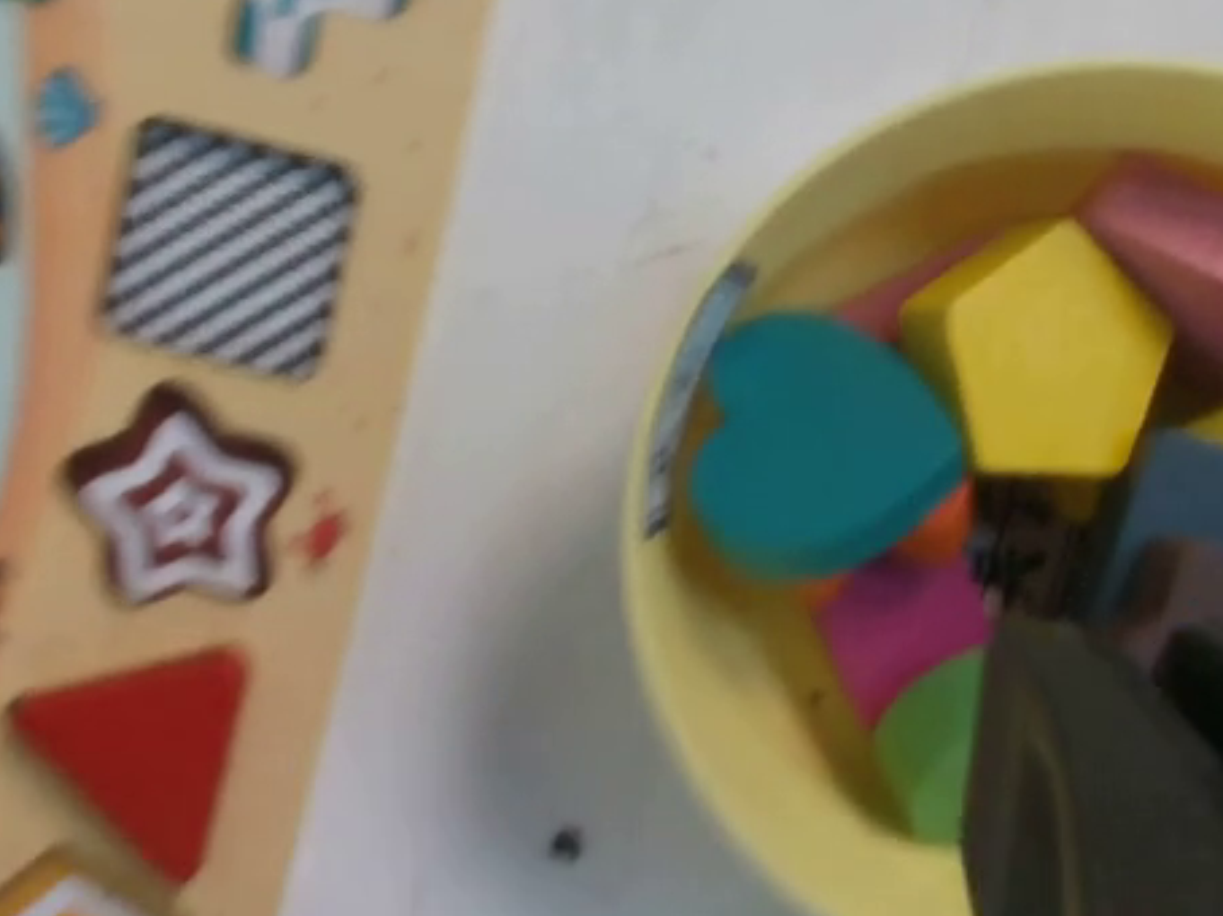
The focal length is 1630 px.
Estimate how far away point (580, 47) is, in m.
0.242
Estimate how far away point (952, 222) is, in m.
0.227
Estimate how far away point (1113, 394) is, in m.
0.217
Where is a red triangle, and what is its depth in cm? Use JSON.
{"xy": [141, 736], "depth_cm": 23.9}
